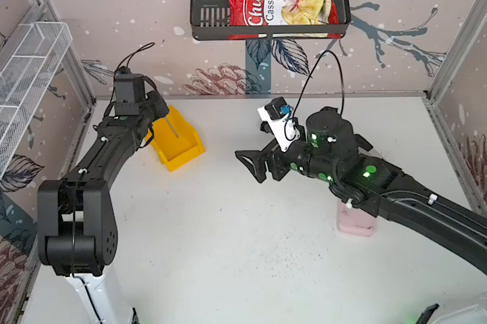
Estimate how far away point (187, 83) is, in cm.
123.9
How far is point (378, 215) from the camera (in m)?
0.546
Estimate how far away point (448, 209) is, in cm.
49.0
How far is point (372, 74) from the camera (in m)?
1.225
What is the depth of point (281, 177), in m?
0.672
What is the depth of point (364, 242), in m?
0.902
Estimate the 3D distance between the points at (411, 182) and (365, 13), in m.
0.661
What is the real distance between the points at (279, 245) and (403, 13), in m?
0.744
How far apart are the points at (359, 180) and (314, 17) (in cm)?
48.9
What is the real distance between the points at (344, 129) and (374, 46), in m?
0.696
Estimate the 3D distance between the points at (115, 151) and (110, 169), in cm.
9.9
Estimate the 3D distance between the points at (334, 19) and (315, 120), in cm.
44.2
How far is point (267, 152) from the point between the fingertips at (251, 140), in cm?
9.7
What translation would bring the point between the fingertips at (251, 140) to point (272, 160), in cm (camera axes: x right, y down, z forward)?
3.6, 3.1, -10.1
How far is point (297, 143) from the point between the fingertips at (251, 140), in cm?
11.8
